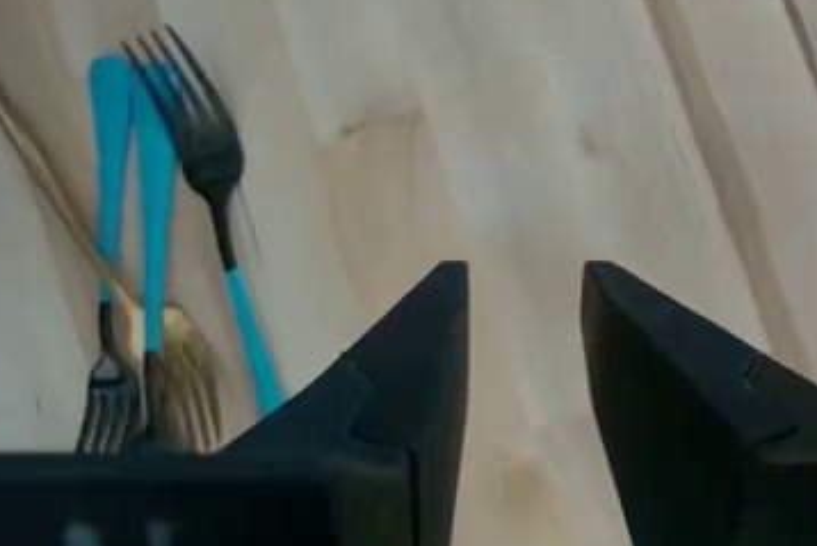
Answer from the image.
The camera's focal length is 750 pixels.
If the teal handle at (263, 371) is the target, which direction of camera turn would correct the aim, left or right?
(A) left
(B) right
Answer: A
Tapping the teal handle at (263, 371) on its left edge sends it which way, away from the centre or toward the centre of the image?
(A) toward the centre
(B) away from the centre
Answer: A
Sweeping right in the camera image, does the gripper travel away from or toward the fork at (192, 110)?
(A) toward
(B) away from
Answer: B
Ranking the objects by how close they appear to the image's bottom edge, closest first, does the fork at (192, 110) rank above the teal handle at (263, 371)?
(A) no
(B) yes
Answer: A
